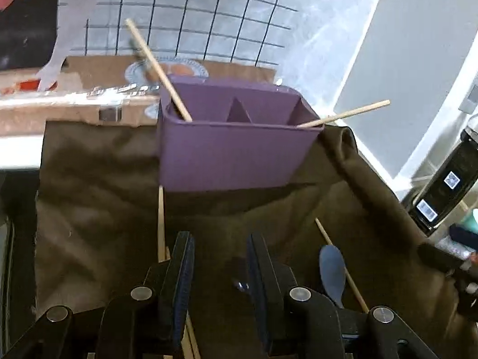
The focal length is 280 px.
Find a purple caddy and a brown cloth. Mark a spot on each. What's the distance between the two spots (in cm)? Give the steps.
Purple caddy: at (230, 150), depth ≈ 29.8 cm
Brown cloth: at (108, 204), depth ≈ 27.8 cm
Offset in the image plane ≈ 14.1 cm
Depth offset = 29.8 − 27.8 = 2.0 cm
Straight-line distance = √(offset in the image plane² + depth offset²) = √(14.1² + 2.0²) = 14.2 cm
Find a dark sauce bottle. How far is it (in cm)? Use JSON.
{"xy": [452, 172], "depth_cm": 29.3}
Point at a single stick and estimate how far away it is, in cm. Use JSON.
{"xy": [351, 280], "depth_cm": 28.1}
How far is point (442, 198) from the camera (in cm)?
31.4
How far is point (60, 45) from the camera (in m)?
0.29
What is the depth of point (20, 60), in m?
0.28
